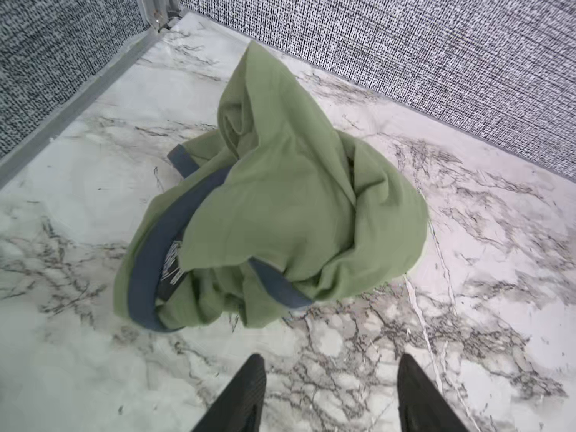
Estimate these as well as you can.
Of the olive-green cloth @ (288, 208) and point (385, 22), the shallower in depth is the olive-green cloth @ (288, 208).
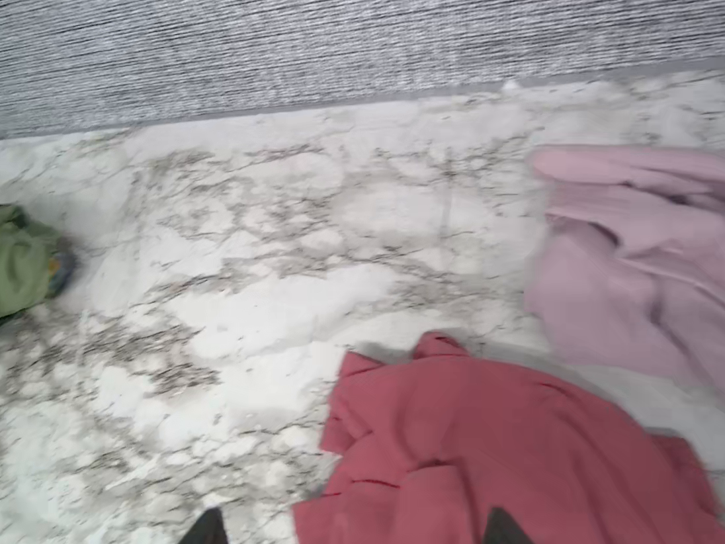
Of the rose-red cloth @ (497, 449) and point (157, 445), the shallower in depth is the rose-red cloth @ (497, 449).
